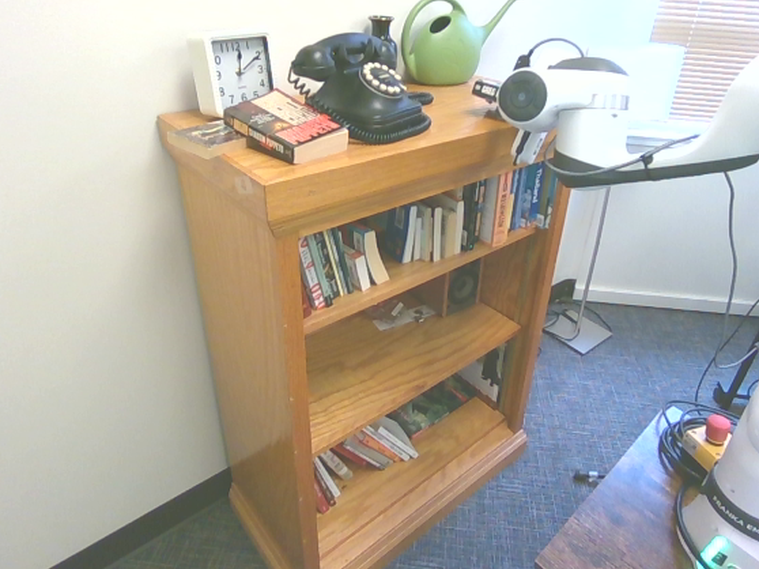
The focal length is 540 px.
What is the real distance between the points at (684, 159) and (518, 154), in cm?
28.6
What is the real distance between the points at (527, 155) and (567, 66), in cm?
19.7
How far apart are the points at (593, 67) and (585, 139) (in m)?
0.095
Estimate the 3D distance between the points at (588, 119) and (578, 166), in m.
0.064
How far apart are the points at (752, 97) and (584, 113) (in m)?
0.197
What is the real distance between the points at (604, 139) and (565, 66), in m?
0.116
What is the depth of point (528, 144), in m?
0.909
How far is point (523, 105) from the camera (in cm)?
73.3
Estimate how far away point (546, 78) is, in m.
0.718
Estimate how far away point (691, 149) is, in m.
0.654
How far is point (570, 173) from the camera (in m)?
0.753
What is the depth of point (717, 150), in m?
0.631
